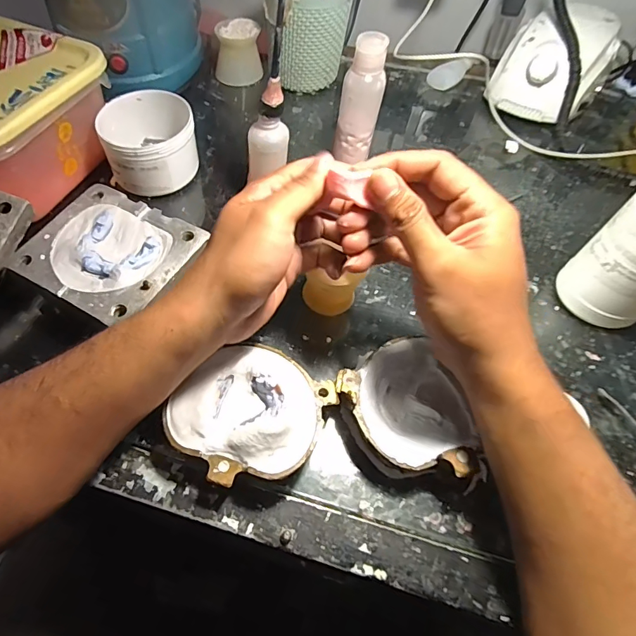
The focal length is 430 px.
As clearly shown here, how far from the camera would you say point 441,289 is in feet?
0.80

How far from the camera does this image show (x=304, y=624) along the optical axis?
0.49 m

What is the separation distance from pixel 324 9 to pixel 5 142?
35.5cm

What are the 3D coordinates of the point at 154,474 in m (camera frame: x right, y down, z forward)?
(-0.116, 0.109, 0.287)

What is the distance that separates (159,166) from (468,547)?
394 mm

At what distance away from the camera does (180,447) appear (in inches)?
10.53

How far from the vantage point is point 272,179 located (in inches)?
10.43

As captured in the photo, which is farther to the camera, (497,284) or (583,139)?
(583,139)

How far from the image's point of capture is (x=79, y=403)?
22.6 centimetres

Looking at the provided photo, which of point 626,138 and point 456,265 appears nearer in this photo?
point 456,265

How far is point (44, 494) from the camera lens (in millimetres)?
230

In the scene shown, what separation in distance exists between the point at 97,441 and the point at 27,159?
0.26 metres

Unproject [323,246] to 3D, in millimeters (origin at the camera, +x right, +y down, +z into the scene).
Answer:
(1, -50, 310)

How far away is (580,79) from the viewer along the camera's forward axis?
0.51m

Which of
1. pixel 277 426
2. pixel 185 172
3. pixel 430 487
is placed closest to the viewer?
pixel 277 426

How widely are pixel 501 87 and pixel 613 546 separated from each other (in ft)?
1.63

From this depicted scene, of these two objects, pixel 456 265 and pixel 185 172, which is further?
pixel 185 172

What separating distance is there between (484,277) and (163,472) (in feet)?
0.78

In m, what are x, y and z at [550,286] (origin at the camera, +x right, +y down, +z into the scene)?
(0.202, -0.028, 0.420)

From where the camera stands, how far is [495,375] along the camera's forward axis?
248mm

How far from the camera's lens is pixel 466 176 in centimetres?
25.3

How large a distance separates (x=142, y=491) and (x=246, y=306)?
0.494ft

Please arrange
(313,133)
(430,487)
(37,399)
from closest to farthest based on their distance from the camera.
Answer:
(37,399) → (430,487) → (313,133)
